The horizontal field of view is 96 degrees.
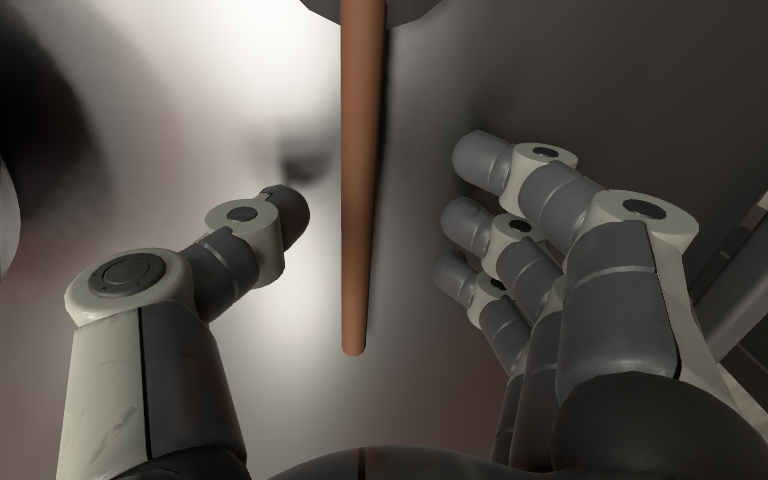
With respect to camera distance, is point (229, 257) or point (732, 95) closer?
point (229, 257)

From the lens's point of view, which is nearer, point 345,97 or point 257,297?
point 345,97

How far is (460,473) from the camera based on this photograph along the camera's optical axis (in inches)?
1.31

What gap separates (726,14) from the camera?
0.439 ft

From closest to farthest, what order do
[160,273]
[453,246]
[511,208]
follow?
[160,273]
[511,208]
[453,246]

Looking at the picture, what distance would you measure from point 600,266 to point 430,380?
22.2 cm

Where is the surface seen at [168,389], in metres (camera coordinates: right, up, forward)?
(-0.043, -0.030, 0.068)

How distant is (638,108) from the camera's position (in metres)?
0.153

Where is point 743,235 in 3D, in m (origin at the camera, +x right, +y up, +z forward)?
(0.625, 0.008, 0.600)

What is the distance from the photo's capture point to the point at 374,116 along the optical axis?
0.134 meters

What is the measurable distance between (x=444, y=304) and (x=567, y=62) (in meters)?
0.143

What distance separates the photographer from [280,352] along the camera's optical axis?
24.5cm

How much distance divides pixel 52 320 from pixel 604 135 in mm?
337

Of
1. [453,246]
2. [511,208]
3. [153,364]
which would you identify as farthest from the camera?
[453,246]

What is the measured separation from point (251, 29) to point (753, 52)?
0.666 feet

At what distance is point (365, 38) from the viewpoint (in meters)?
0.117

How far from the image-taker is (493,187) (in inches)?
5.11

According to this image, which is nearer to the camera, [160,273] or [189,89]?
[160,273]

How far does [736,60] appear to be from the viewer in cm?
14.3

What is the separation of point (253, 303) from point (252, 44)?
0.145 metres

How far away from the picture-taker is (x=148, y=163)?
6.45 inches

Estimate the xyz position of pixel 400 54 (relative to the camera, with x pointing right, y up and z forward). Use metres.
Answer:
(0.007, 0.075, 0.140)
